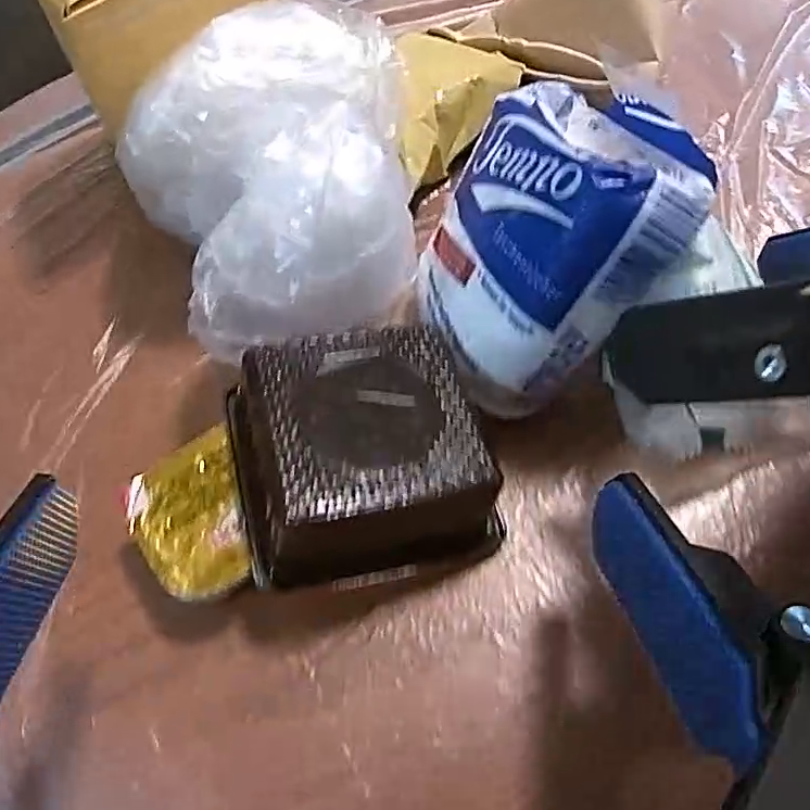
Q1. Taking the blue-and-white tissue wrapper near [556, 241] as the fixed target, in which direction, right or left, must the yellow foil wrapper near [187, 514] travel within the frame?
[A] left
[B] right
A1. B

Q2. Horizontally in the image, is the dark brown box near [363, 454] on the left or the right of the yellow foil wrapper near [187, 514]?
[A] right
[B] left
A2. A

Q3. Starting from the blue-and-white tissue wrapper near [556, 241], which way in the image do you go to reach the dark brown box near [363, 454]: up or down?
[A] up
[B] down
A3. B

Q4. Compared with 20 millimeters, is the dark brown box near [363, 454] wider?
[A] Yes
[B] No
A4. A

Q5. vertically in the picture, does the yellow foil wrapper near [187, 514] go down or up to reach the blue-and-white tissue wrapper near [556, 241]?
[A] up
[B] down
A5. A

